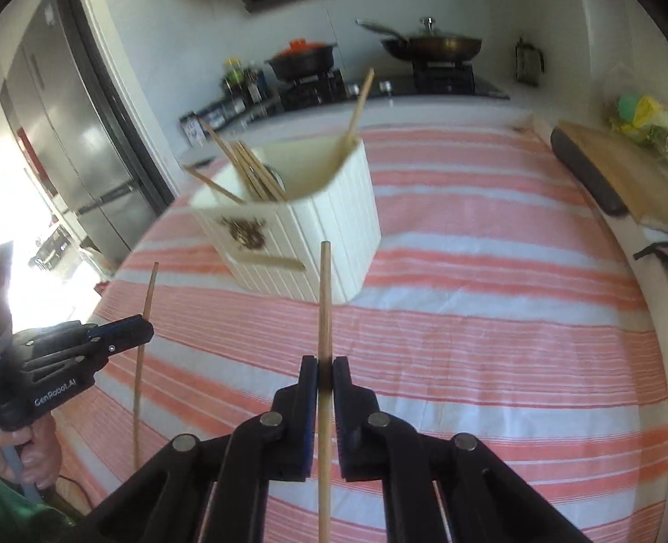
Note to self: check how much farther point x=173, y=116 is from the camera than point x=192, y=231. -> Estimated 26.8 cm.
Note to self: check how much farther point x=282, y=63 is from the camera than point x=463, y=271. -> Estimated 43.9 cm.
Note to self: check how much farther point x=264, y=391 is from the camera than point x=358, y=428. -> Estimated 16.5 cm.
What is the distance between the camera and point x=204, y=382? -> It's about 25.2 cm away.
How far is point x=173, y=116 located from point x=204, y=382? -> The distance is about 90.0 cm.
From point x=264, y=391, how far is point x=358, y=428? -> approx 19.1 cm
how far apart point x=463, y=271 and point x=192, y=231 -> My estimate is 44.3 cm.
